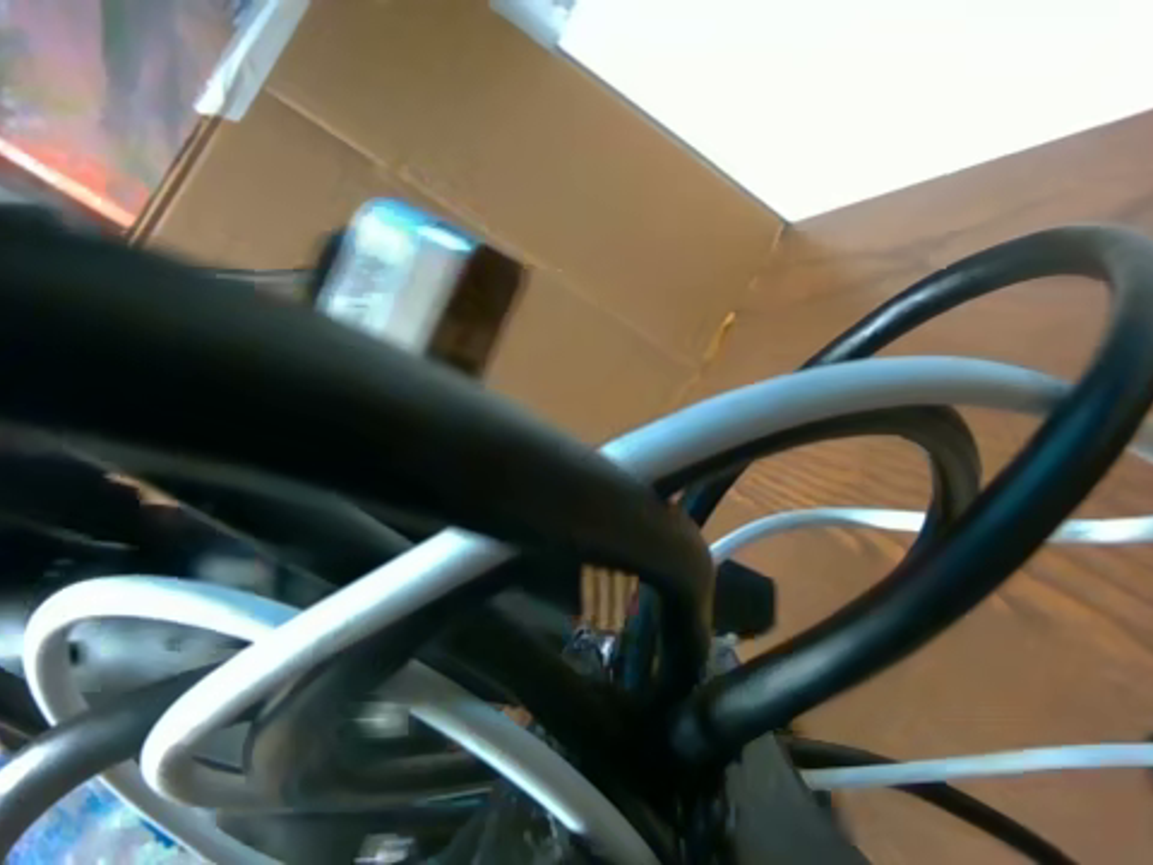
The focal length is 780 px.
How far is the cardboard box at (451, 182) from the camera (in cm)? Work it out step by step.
True size ≈ 57.2 cm
Endpoints: (261, 96), (731, 308)
Apparent size = √((731 − 261)² + (308 − 96)²) = 516 px
Depth = focal length × true size / apparent size = 780 × 57.2 / 516 = 86.5 cm
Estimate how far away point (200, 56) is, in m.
0.792
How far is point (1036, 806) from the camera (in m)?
0.340
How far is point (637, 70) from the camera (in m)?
0.849
